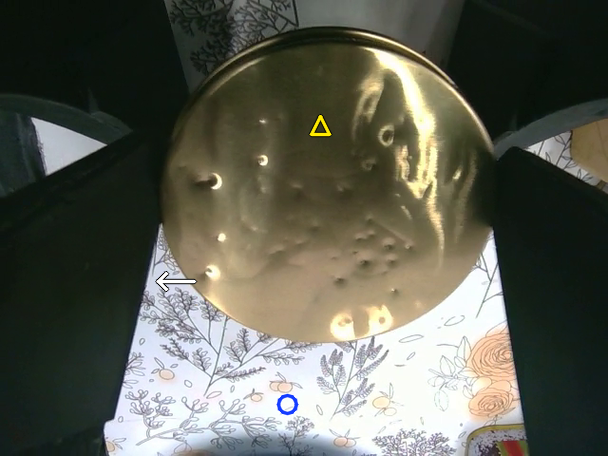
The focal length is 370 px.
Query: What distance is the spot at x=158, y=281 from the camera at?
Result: 183 mm
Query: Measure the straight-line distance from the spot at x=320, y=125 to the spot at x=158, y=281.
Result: 140 mm
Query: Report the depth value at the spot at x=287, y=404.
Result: 229 mm
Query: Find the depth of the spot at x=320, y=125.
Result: 76 mm
